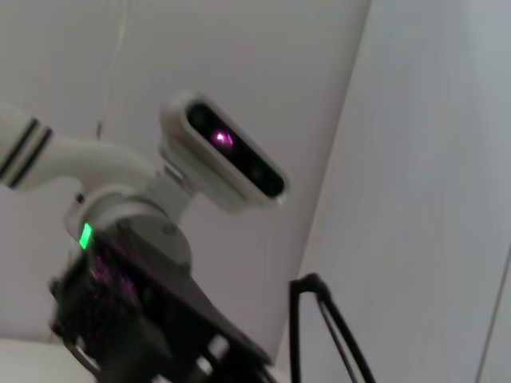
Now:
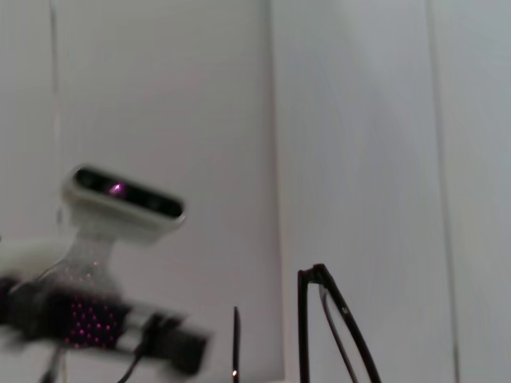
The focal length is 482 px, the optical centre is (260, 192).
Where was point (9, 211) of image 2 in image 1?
[40, 106]
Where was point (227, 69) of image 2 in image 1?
[306, 21]
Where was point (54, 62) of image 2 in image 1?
out of view
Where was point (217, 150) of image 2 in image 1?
[269, 105]
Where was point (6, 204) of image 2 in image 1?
[40, 98]
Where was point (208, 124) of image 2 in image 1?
[268, 75]
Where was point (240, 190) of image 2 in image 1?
[280, 154]
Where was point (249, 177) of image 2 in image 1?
[292, 143]
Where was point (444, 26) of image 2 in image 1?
out of view
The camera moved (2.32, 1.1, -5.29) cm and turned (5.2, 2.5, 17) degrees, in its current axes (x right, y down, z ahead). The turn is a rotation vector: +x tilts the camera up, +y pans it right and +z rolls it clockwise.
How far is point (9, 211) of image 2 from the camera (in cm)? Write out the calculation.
In image 1: (40, 106)
Lens distortion: small
Corrected for the turn = (40, 106) rotated by (-5.2, -2.5, -17) degrees = (6, 220)
Shift in y = 220 − 211 = 9 px, too small to triangulate
Depth by eye ≈ 70.4 cm
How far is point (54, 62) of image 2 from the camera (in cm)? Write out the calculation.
In image 1: out of view, so can't triangulate
Depth by eye ≈ 72.9 cm
